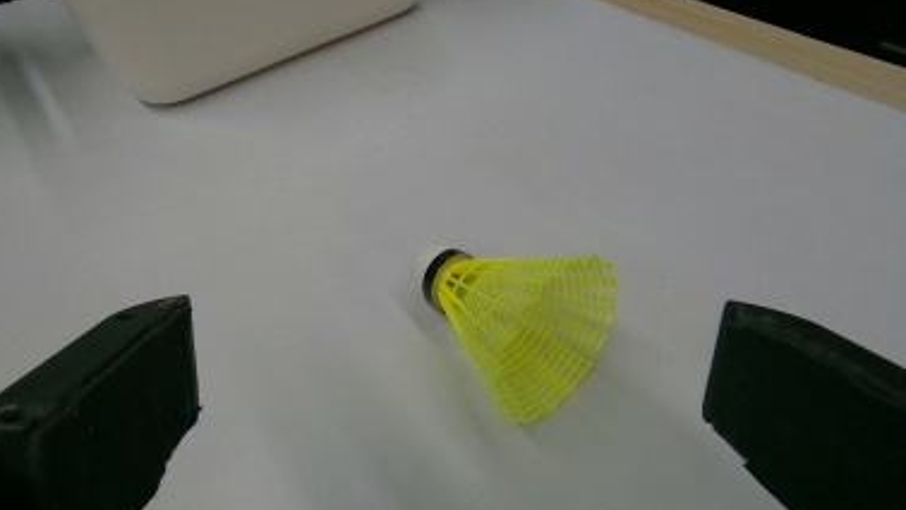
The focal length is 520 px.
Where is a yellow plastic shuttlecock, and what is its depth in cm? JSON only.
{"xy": [494, 307], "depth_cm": 17.6}
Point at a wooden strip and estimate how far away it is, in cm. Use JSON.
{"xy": [861, 75], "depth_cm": 31.1}
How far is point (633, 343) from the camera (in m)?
0.209
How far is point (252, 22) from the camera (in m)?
0.340
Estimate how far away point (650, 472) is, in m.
0.177
